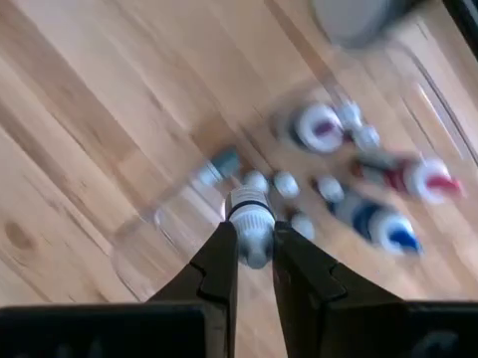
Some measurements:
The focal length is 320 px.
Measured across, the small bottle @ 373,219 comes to 0.030 m.
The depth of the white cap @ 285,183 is 0.287 m.
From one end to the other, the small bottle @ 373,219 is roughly 0.093 m.
